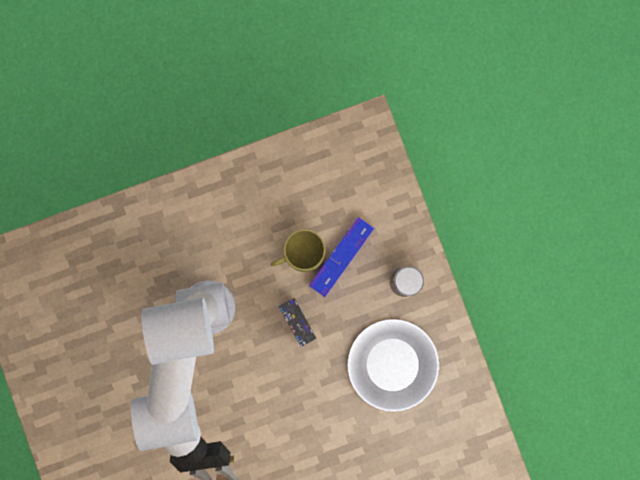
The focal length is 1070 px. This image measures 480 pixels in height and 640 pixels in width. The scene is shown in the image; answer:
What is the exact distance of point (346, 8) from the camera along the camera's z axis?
11.268 ft

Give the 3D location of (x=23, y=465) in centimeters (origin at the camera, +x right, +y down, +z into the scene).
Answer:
(-92.1, 70.0, 332.1)

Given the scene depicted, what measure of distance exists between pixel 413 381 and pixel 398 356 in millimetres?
66

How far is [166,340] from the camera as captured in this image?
5.587 ft

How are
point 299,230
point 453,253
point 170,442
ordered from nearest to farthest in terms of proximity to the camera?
point 170,442, point 299,230, point 453,253

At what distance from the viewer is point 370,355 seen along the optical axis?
7.984ft

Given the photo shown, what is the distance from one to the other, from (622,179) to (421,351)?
1.307m

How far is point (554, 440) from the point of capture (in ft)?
11.016

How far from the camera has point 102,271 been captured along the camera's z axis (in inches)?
96.00

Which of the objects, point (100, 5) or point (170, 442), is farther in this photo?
point (100, 5)

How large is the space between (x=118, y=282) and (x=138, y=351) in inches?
6.44

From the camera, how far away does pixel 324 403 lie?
2.429 metres

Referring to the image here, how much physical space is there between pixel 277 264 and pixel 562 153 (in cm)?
137.0

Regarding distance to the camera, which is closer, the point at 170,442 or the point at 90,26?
the point at 170,442

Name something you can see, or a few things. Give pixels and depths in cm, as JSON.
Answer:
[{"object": "can", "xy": [406, 281], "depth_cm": 232.8}, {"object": "box", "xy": [297, 322], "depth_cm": 226.8}]

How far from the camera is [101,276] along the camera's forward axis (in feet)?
7.997

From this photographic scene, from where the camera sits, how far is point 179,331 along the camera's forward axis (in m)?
1.704

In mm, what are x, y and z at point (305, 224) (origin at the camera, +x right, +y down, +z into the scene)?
(-33, -36, 2454)
